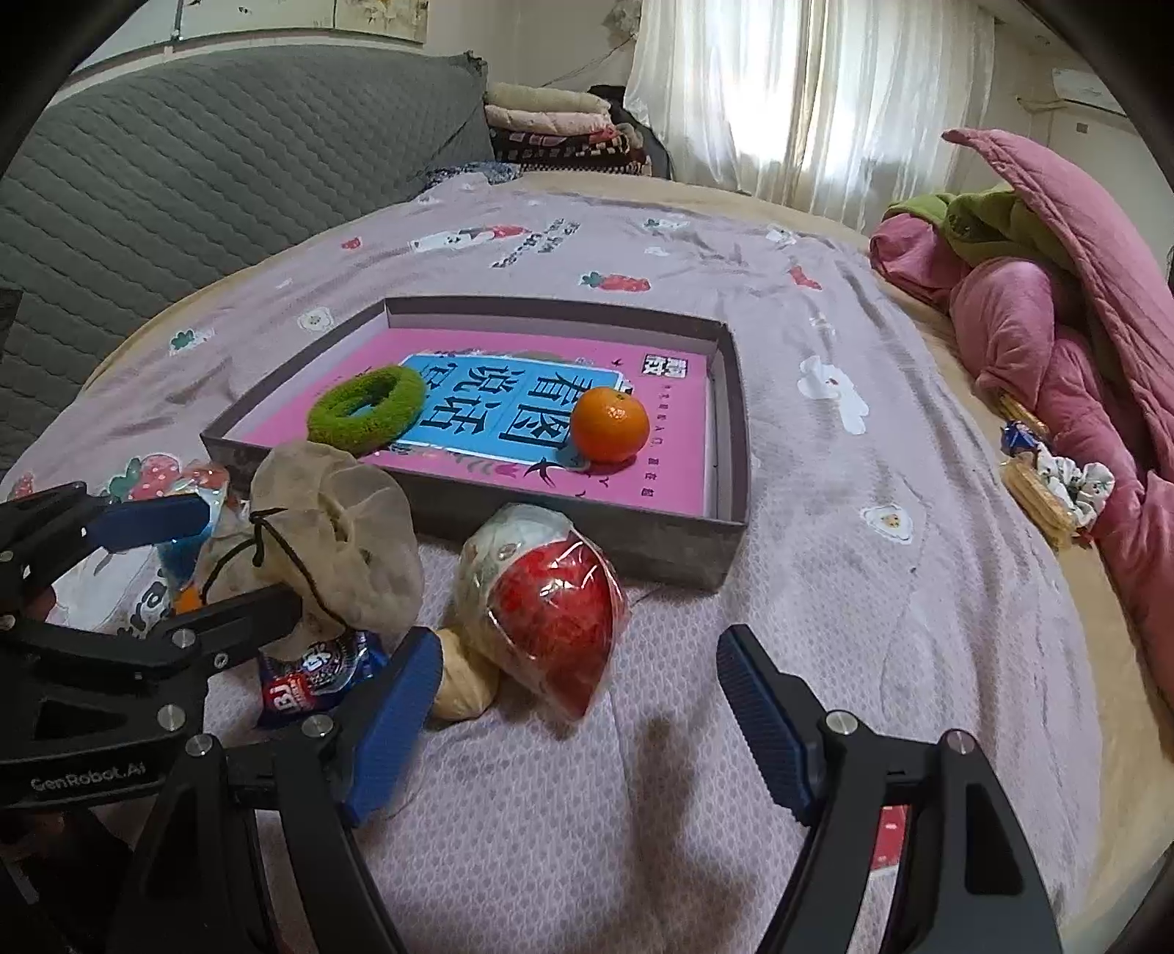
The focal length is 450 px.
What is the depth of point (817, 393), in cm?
30.2
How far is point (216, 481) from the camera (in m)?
0.169
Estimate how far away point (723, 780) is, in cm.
12.6
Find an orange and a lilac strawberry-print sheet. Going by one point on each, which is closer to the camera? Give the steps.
Orange: pixel (609, 422), depth ≈ 21.0 cm
Lilac strawberry-print sheet: pixel (890, 577), depth ≈ 18.9 cm
Depths: 18.9 < 21.0
Answer: lilac strawberry-print sheet
